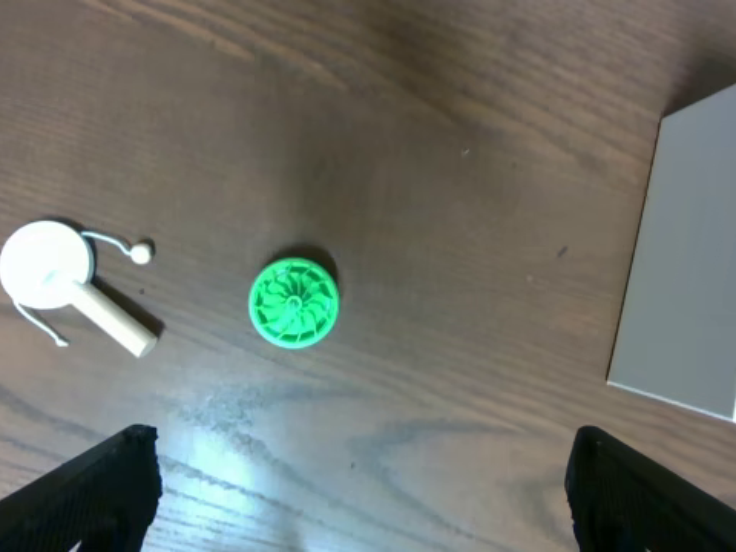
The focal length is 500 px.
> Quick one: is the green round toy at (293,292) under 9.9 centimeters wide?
yes
